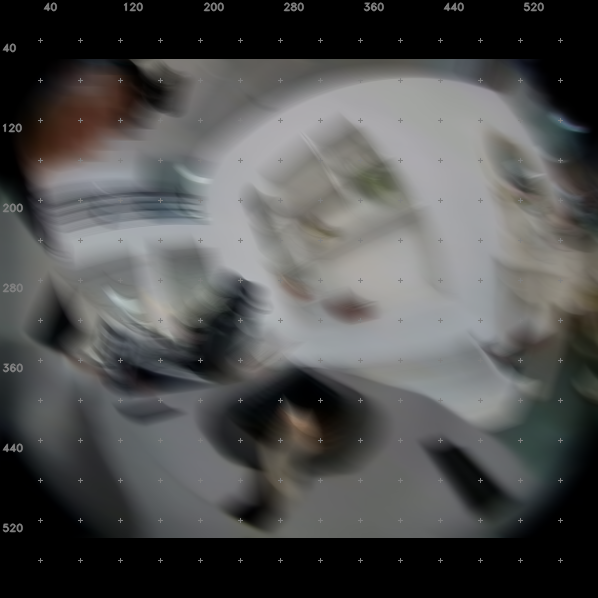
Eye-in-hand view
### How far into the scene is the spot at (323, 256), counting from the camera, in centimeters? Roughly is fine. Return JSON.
{"result_cm": 105}

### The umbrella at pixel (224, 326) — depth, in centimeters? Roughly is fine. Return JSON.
{"result_cm": 14}

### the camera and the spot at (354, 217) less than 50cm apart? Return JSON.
{"result": false}

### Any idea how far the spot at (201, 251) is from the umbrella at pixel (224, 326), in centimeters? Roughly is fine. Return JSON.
{"result_cm": 286}

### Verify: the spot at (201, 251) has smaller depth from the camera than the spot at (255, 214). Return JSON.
{"result": false}

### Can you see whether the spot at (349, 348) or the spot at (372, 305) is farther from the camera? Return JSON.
{"result": "spot at (372, 305)"}

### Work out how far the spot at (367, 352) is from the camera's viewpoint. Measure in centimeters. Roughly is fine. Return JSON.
{"result_cm": 49}

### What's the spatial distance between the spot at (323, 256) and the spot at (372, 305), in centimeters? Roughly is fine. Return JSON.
{"result_cm": 51}

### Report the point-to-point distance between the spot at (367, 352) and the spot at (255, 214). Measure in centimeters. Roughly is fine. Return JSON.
{"result_cm": 115}

